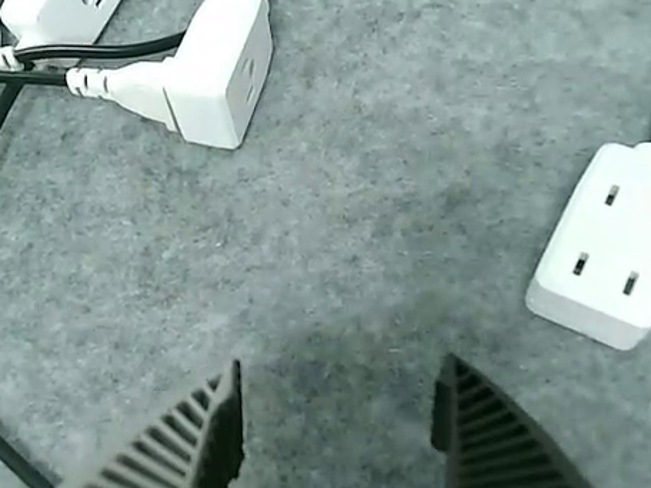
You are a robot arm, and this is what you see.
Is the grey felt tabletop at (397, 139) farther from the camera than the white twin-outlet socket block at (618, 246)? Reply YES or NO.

YES.

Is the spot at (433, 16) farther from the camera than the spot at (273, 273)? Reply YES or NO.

YES.

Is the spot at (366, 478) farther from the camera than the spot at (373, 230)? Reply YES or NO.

NO.

